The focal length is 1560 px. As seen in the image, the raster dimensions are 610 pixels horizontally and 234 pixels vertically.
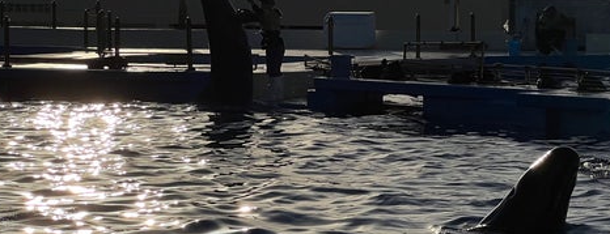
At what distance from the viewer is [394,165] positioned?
17.6m

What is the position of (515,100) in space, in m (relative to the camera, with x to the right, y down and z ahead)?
(3.07, -0.25, 22.62)

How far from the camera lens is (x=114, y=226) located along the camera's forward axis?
12738 mm

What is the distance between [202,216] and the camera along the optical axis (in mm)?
13451

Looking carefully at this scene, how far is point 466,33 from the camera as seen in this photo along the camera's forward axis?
40272 mm

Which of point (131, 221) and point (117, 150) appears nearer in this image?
point (131, 221)

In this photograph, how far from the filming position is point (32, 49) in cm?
3931

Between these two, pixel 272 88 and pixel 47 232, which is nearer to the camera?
pixel 47 232

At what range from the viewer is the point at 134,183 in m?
15.8

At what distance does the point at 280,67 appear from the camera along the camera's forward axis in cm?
2746

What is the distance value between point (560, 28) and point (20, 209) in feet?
80.0

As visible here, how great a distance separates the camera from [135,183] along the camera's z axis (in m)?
15.8

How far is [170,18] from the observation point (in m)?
55.0

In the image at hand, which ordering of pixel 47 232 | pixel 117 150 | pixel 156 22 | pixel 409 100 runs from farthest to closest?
1. pixel 156 22
2. pixel 409 100
3. pixel 117 150
4. pixel 47 232

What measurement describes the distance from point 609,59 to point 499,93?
12869mm

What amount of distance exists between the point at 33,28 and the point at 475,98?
72.8 feet

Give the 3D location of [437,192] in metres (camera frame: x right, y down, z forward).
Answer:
(1.28, 0.73, 14.96)

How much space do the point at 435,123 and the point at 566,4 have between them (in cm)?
1637

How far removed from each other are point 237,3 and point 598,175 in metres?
38.3

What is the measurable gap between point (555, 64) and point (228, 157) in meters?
17.1

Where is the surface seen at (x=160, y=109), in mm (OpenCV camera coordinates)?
(-2367, -129, 25556)

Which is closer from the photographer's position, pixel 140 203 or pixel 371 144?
pixel 140 203

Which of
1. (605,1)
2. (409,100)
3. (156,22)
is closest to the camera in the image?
(409,100)
